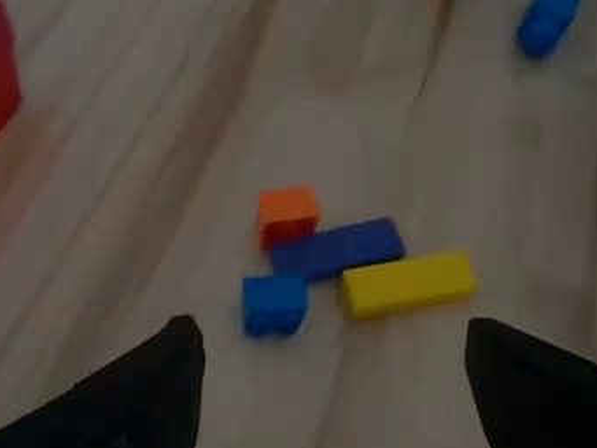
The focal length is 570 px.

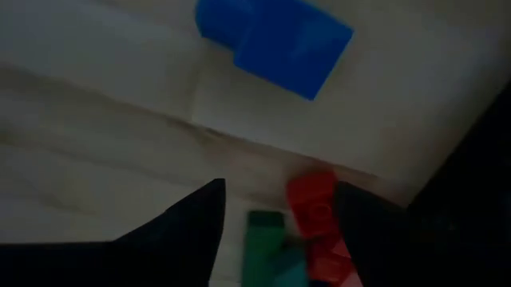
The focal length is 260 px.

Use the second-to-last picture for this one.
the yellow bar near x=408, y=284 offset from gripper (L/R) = 2 inches to the right
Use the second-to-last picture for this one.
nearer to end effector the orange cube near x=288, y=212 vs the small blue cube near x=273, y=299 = the small blue cube
